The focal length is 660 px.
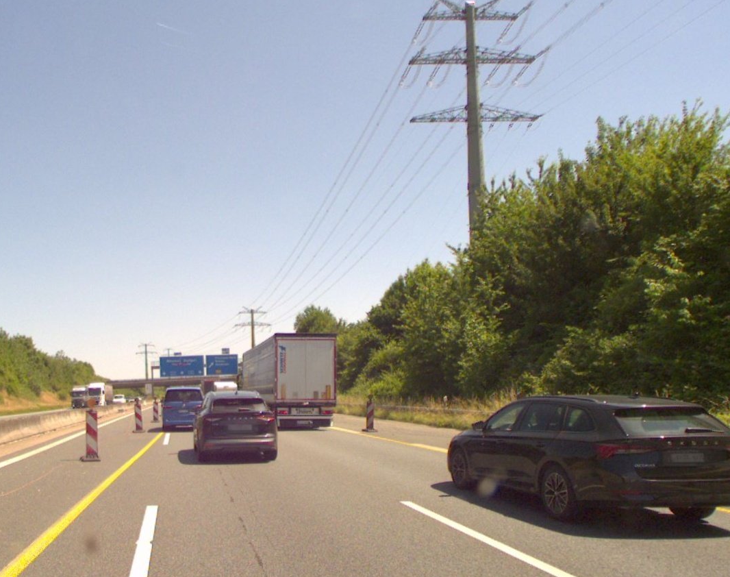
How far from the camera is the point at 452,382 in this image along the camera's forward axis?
39548 mm

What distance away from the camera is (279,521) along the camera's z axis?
7.66 meters

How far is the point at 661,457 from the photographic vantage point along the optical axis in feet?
23.9

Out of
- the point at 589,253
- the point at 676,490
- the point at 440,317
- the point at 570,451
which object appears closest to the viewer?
the point at 676,490

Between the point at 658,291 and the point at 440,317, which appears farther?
the point at 440,317

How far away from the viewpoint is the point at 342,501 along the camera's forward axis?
9.22 metres

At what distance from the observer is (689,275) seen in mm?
23026

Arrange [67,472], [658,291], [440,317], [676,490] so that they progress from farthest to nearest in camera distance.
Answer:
[440,317], [658,291], [67,472], [676,490]

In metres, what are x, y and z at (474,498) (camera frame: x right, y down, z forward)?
(1.47, 2.96, 9.78)

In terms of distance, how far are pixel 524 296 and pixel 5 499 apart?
3468 centimetres

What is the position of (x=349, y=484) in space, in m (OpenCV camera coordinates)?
(-0.29, 3.17, 10.90)

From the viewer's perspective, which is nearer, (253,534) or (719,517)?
(253,534)

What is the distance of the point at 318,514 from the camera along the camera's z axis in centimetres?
815

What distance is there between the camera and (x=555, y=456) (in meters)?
8.49

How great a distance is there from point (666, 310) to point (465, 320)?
49.9 ft

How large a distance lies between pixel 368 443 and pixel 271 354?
9.68 meters

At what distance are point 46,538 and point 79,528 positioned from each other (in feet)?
1.70

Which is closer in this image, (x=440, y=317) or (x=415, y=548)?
(x=415, y=548)

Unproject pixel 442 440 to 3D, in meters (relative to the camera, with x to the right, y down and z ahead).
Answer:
(2.20, 4.68, 21.26)

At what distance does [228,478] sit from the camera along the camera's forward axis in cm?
1136

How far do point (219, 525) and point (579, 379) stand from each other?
2186cm

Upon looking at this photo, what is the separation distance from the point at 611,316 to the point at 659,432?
2162 centimetres

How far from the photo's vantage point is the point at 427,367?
1715 inches
